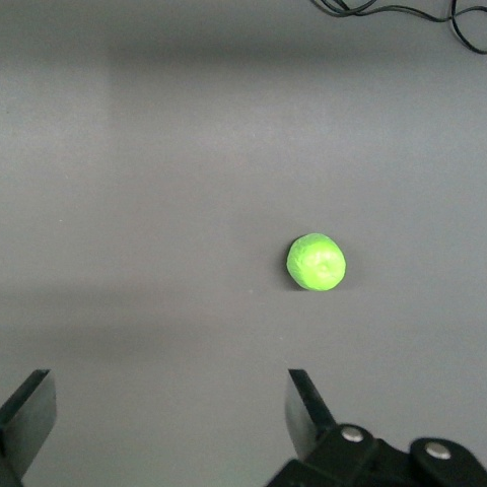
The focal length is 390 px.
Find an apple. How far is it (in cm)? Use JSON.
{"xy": [316, 262], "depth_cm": 48.7}
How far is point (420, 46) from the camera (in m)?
0.515
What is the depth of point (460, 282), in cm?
56.2
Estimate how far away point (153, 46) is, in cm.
52.2
